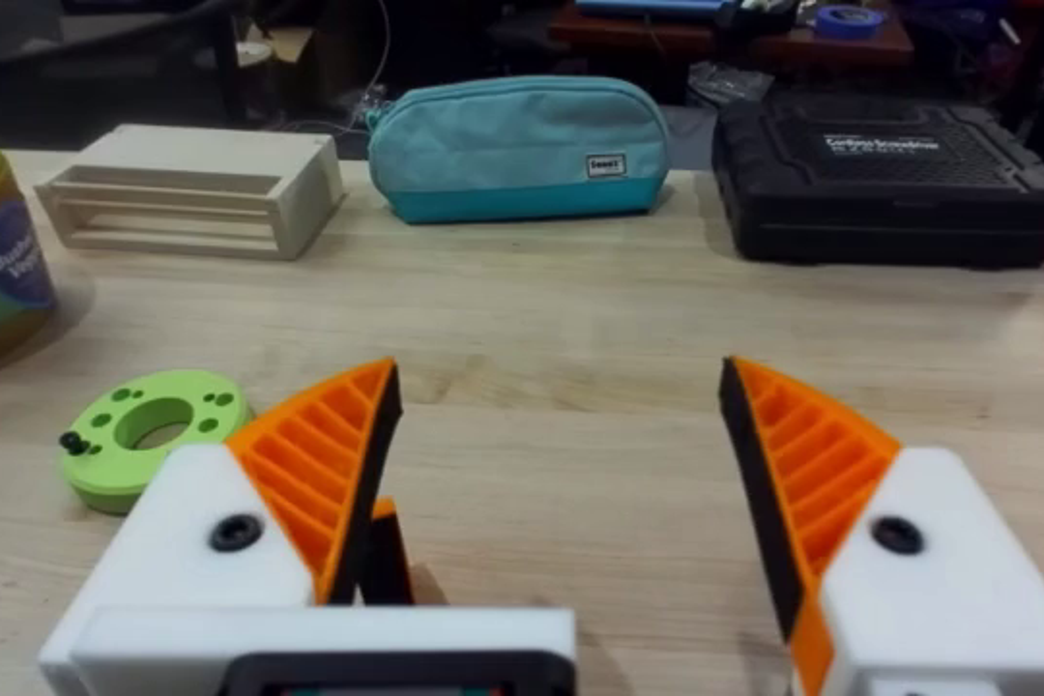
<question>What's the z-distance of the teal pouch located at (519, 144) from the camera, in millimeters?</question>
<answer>About 543 millimeters</answer>
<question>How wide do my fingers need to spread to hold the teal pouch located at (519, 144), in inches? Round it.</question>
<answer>About 4 inches</answer>
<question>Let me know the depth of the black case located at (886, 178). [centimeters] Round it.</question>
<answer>About 49 centimeters</answer>
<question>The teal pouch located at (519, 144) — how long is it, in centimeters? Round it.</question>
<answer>About 23 centimeters</answer>
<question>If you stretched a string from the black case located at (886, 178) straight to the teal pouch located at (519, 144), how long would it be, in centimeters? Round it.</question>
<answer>About 27 centimeters</answer>
